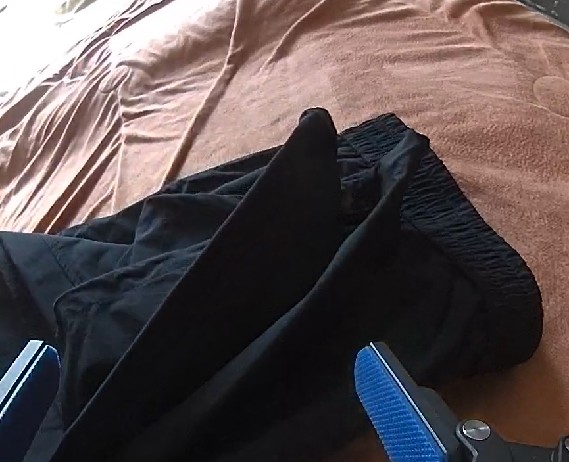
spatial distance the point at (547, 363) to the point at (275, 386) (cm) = 13.6
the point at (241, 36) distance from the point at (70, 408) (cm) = 41.8
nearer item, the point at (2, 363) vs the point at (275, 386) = point at (275, 386)
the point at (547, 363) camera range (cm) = 16.9
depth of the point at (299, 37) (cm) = 41.7
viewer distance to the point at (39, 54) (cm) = 83.4
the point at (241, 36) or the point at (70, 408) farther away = point at (241, 36)
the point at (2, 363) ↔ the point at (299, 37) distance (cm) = 42.2
